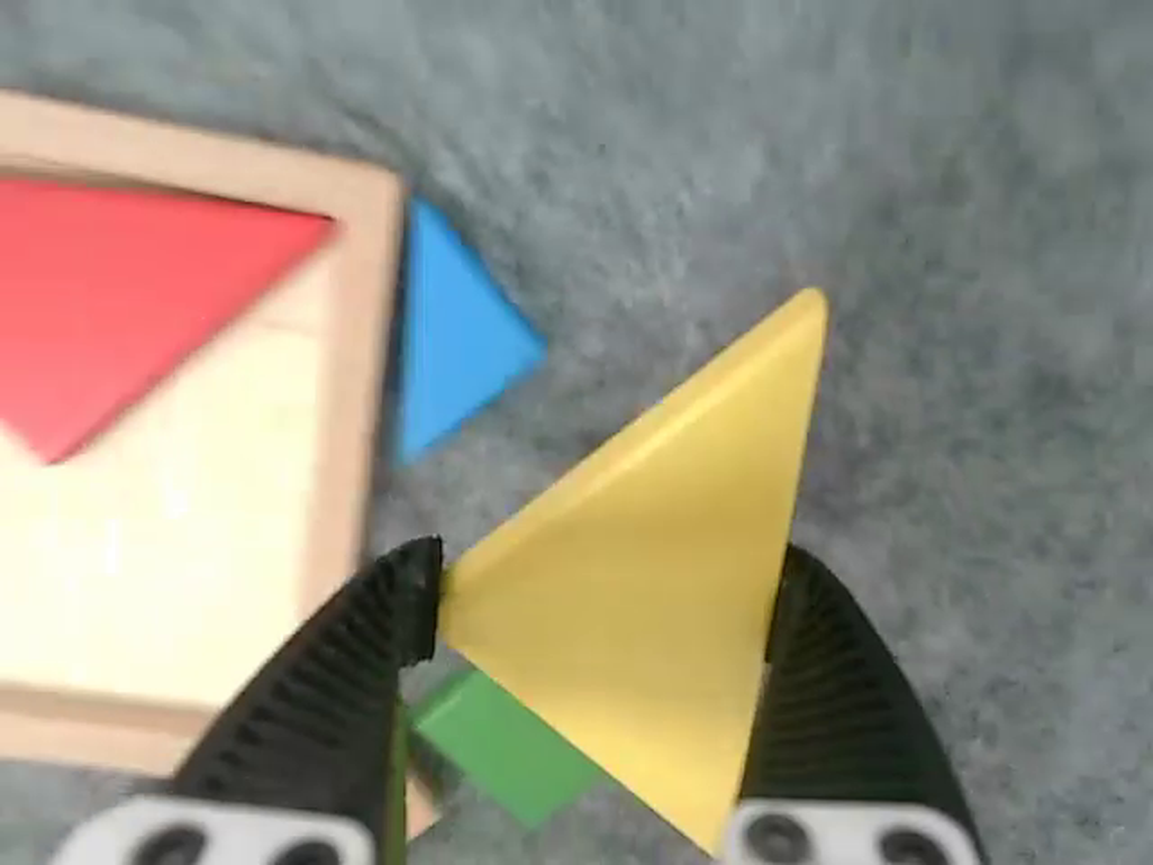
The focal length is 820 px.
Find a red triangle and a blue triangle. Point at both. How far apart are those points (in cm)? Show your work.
Red triangle: pixel (127, 291), depth ≈ 14.0 cm
Blue triangle: pixel (454, 341), depth ≈ 14.6 cm
Difference in the image plane ≈ 5.5 cm
Depth difference = 14.6 − 14.0 = 0.6 cm
Straight-line distance = √(difference in the image plane² + depth difference²) = √(5.5² + 0.6²) = 5.5 cm
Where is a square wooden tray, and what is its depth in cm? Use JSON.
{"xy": [364, 361], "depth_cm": 14.7}
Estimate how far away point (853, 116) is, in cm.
15.2
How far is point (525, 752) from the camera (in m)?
0.165
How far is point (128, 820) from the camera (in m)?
0.071
